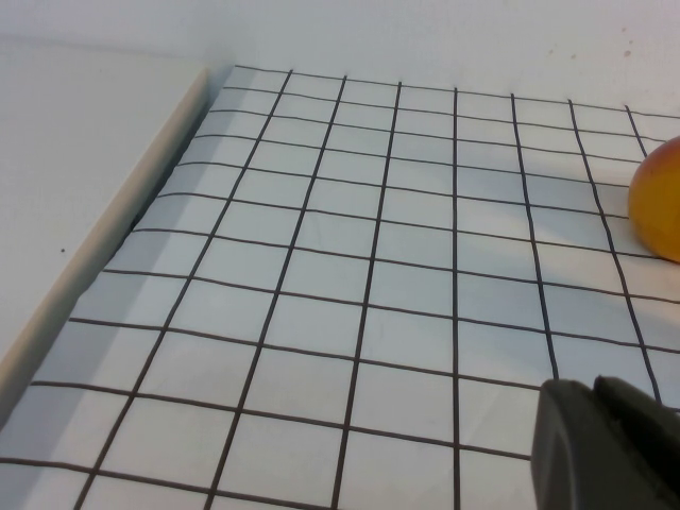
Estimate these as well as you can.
* **the point at (x=140, y=176) camera range:** 390 millimetres
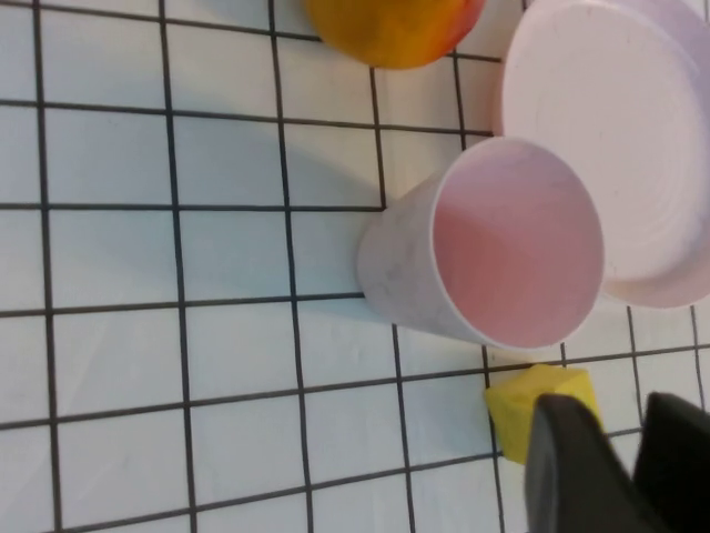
* **the point at (x=391, y=383) camera range:** 302 millimetres
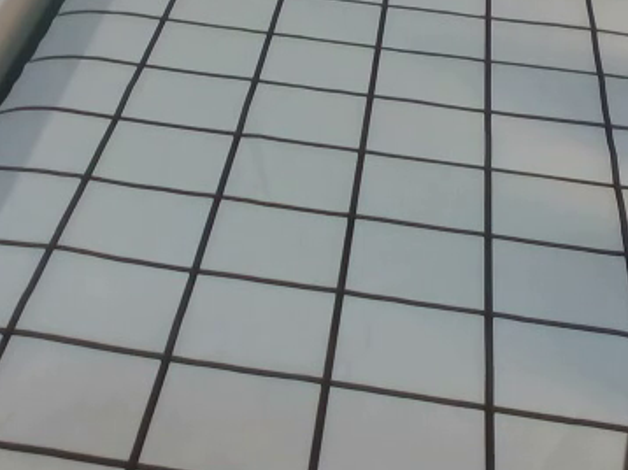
* **the point at (x=321, y=88) camera range:** 397 millimetres
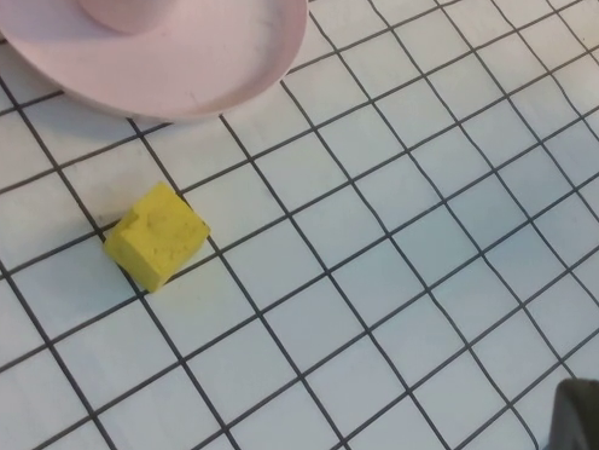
* **the point at (x=226, y=13) camera range:** 441 millimetres
